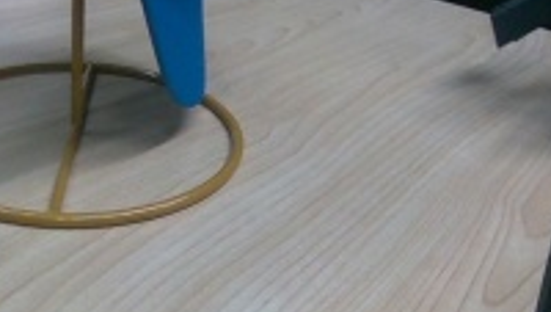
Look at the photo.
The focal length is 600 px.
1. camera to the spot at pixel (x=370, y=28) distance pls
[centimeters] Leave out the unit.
51.3
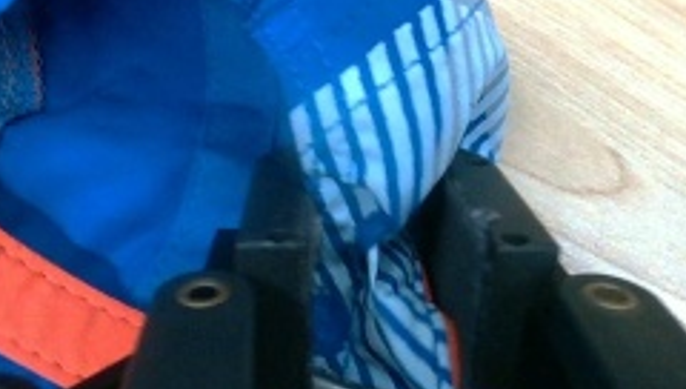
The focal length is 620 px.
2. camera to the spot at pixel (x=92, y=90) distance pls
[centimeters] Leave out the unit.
10.0
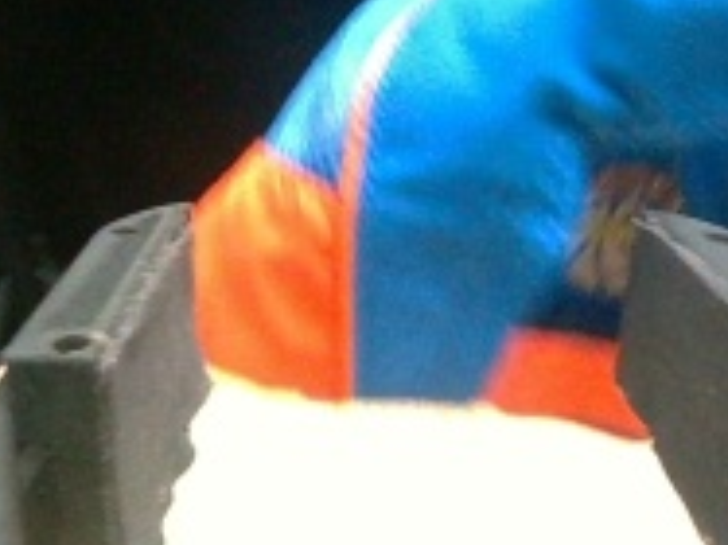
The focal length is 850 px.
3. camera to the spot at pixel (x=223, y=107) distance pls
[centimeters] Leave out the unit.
125.2
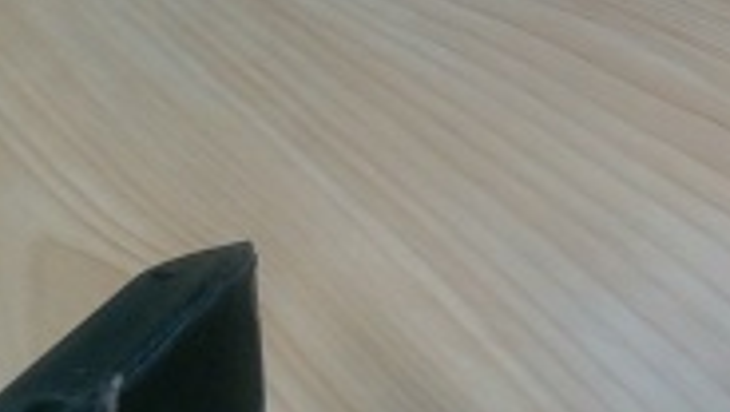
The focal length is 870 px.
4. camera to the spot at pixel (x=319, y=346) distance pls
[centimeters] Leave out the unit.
15.8
